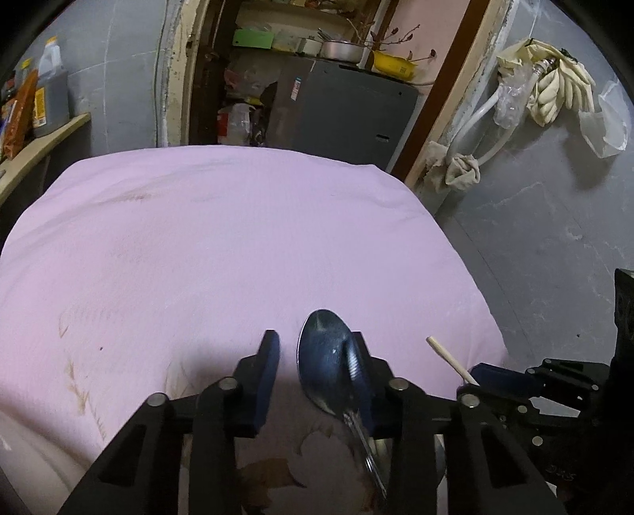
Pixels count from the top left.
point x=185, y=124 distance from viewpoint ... 0.44 m.
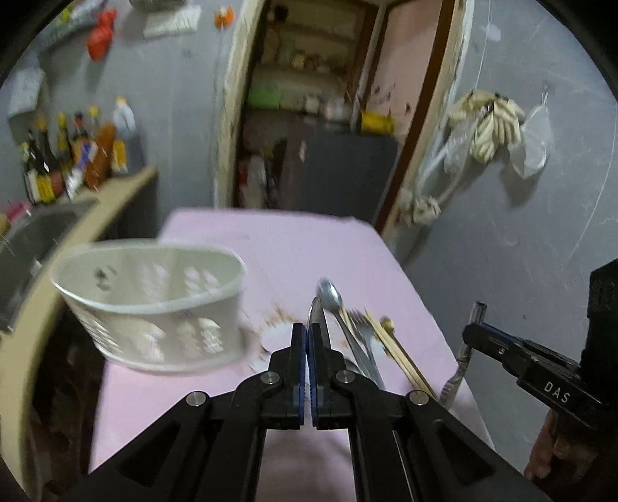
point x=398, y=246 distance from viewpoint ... 1.04 m.
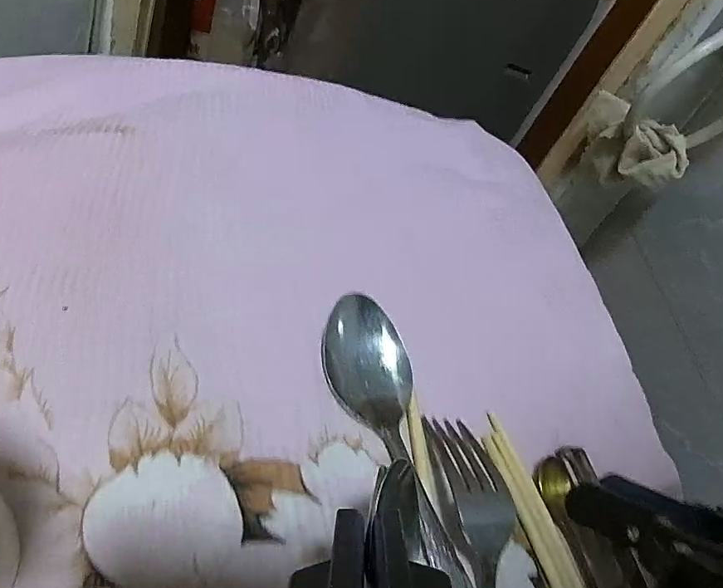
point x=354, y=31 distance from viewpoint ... 0.94 m.
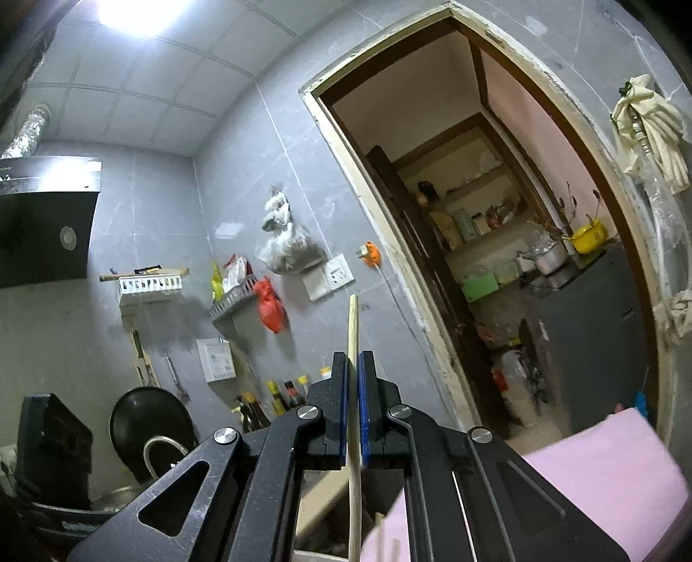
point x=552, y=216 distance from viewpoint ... 1.35 m.
